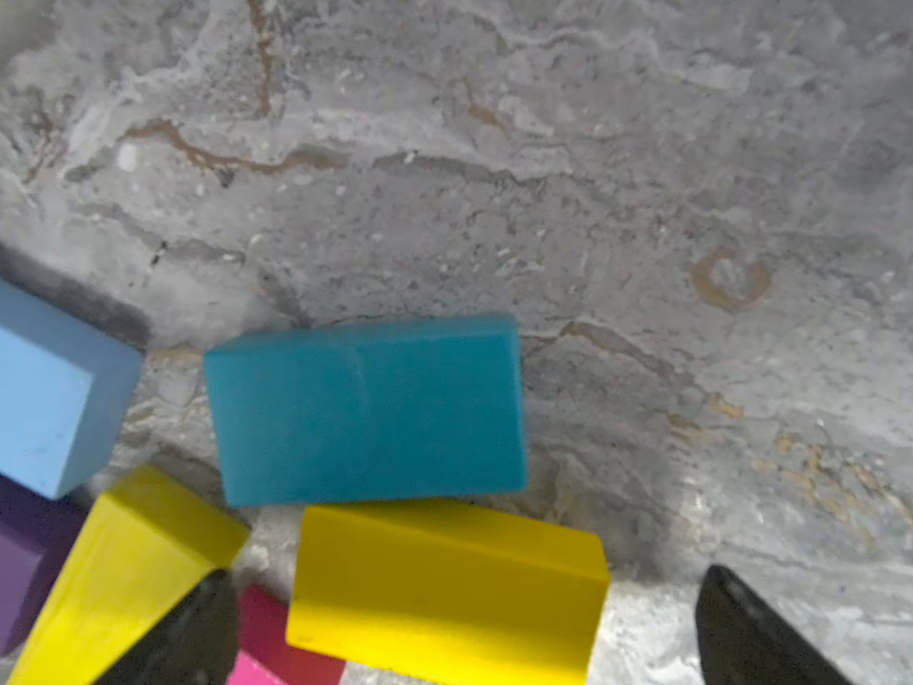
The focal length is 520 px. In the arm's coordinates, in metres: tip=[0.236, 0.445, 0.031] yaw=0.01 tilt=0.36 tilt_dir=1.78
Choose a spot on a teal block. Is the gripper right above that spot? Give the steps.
Teal block: pixel (368, 412)
Spot straight below the gripper: (478, 582)
Error right in the image ≈ -0.022 m
Error up in the image ≈ 0.030 m
Image right, in the arm's axes = (cos(yaw), sin(yaw)) = (cos(0.01), sin(0.01)) = (1.000, 0.010)
Image up, in the arm's axes = (-sin(yaw), cos(yaw)) = (-0.010, 1.000)
Move = error right · image right + error up · image up = -0.022 · (1.000, 0.010) + 0.030 · (-0.010, 1.000) = (-0.022, 0.030) m
Goal = tip + move = (0.236, 0.445) + (-0.022, 0.030) = (0.214, 0.475) m
Length of the move = √((-0.022)² + 0.030²) = 0.037 m
Lined up (within 0.02 m)? 0.037 ≥ 0.02, so no
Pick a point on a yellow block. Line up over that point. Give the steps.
Yellow block: pixel (449, 594)
Spot straight below the gripper: (478, 582)
Error right in the image ≈ -0.006 m
Error up in the image ≈ -0.003 m
Image right, in the arm's axes = (cos(yaw), sin(yaw)) = (cos(0.01), sin(0.01)) = (1.000, 0.010)
Image up, in the arm's axes = (-sin(yaw), cos(yaw)) = (-0.010, 1.000)
Move = error right · image right + error up · image up = -0.006 · (1.000, 0.010) + (-0.003) · (-0.010, 1.000) = (-0.006, -0.003) m
Goal = tip + move = (0.236, 0.445) + (-0.006, -0.003) = (0.230, 0.442) m
Length of the move = √((-0.006)² + (-0.003)²) = 0.007 m
Lined up before the move (within 0.02 m)? 0.007 < 0.02, so yes
